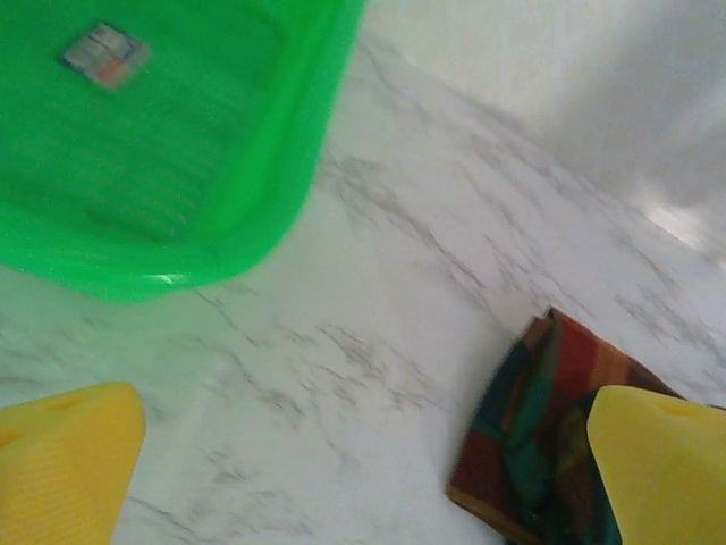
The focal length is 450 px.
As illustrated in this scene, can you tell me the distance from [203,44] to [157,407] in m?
0.262

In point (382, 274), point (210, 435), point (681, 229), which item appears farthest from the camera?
point (681, 229)

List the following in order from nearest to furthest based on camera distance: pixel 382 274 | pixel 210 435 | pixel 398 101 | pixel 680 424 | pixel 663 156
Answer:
1. pixel 680 424
2. pixel 210 435
3. pixel 382 274
4. pixel 398 101
5. pixel 663 156

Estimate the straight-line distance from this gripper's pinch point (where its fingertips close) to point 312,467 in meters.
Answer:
0.148

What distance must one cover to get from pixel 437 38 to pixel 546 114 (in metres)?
0.142

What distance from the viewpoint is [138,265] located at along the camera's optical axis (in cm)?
13.7

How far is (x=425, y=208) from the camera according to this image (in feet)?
1.188

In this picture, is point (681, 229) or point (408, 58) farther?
point (681, 229)

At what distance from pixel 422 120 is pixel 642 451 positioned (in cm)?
38.5

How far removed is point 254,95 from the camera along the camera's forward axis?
0.325 meters

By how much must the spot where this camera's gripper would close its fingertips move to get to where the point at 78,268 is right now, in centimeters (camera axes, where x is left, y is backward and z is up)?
(8.5, -3.5, 3.0)

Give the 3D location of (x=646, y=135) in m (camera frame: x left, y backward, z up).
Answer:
(-0.300, -0.463, 0.142)

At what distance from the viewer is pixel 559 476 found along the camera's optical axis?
0.241 m

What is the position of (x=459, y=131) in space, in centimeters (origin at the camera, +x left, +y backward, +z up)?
(-9.9, -44.4, 14.0)

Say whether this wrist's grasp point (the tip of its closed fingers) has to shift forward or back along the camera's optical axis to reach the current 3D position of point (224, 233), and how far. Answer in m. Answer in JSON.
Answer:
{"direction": "forward", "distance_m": 0.062}

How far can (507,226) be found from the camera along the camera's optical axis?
0.401 meters

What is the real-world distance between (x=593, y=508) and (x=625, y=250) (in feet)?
1.130

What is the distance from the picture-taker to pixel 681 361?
421 mm

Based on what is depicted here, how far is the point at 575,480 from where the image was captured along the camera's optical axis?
230mm

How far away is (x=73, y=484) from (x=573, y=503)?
235 mm

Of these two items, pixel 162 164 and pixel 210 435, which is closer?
pixel 210 435

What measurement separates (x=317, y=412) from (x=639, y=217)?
0.488 m

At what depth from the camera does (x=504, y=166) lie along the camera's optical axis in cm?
44.9

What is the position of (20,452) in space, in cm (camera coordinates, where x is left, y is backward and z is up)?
(5.1, -6.5, -2.7)

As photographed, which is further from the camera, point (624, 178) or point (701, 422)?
point (624, 178)

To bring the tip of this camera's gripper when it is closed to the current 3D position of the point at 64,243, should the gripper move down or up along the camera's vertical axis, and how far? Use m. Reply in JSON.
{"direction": "up", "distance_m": 0.038}

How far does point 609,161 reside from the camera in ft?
1.628
